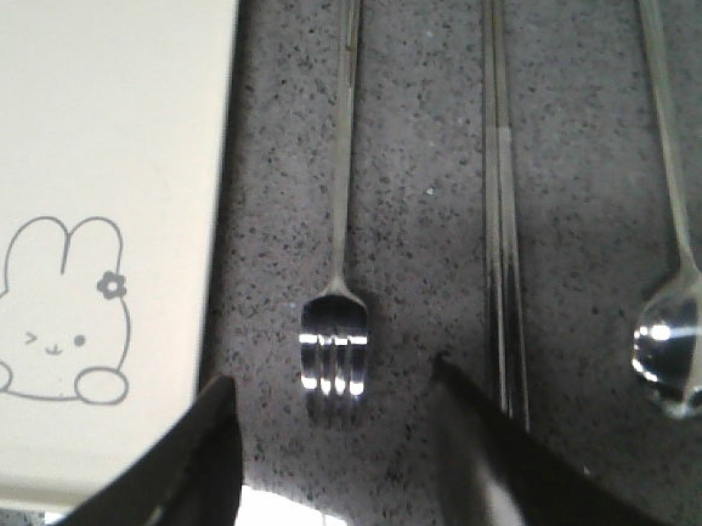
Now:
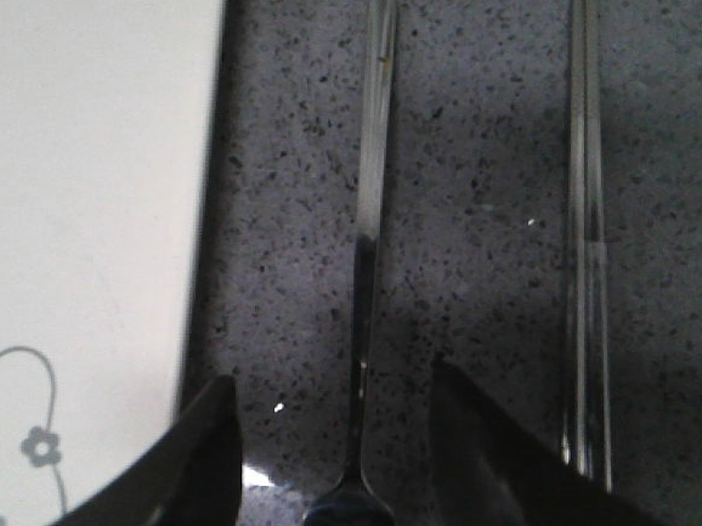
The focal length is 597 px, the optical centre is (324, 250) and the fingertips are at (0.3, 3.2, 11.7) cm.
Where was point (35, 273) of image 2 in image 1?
[107, 166]
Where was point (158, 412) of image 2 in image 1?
[196, 258]
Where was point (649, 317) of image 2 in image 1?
[544, 180]
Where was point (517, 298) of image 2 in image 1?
[451, 172]
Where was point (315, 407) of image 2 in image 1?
[309, 252]
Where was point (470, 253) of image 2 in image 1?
[418, 143]
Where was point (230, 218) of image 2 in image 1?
[246, 126]
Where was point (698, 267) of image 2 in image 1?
[578, 145]
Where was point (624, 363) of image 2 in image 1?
[528, 212]
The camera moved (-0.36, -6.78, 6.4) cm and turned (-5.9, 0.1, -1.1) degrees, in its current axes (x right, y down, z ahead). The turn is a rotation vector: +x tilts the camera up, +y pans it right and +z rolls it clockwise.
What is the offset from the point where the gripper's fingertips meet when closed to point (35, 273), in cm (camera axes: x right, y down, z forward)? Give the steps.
Match in image 1: (107, 166)
Lens distortion: small
Corrected for the turn = (107, 166) rotated by (5.9, -0.1, 1.1) degrees = (104, 98)
Shift in y = 98 − 273 = -175 px
Pixels from centre = 98 − 250 = -152 px
Depth = (focal length × move down − pixels from centre × move ahead) / shift = (597 × (-6.78) − (-152) × 6.4) / (-175) = (-4047.66 − (-972.8)) / (-175) = -3074.86 / (-175) = 17.6 cm
Right of the camera = (x − centre x) × depth / focal length = (35 − 324) × 17.6 / 597 = -8.5 cm
Down from the camera = (y − centre y) × depth / focal length = (273 − 250) × 17.6 / 597 = 0.7 cm
Offset = (right, down, depth) − fingertips = (-8.5, 0.7, 17.6) − (0.3, 3.2, 11.7) = (-8.8, -2.5, 5.9) cm
Between the fingers? no
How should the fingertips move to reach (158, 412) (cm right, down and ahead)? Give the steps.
Match in image 1: (196, 258)
Lens distortion: small
Corrected for the turn = (196, 258) rotated by (5.9, -0.1, 1.1) degrees = (195, 194)
Shift in y = 194 − 412 = -218 px
Pixels from centre = 194 − 250 = -56 px
Depth = (focal length × move down − pixels from centre × move ahead) / shift = (597 × (-6.78) − (-56) × 6.4) / (-218) = (-4047.66 − (-358.4)) / (-218) = -3689.26 / (-218) = 16.9 cm
Right of the camera = (x − centre x) × depth / focal length = (158 − 324) × 16.9 / 597 = -4.7 cm
Down from the camera = (y − centre y) × depth / focal length = (412 − 250) × 16.9 / 597 = 4.6 cm
Offset = (right, down, depth) − fingertips = (-4.7, 4.6, 16.9) − (0.3, 3.2, 11.7) = (-5.0, 1.4, 5.2) cm
Between the fingers? no
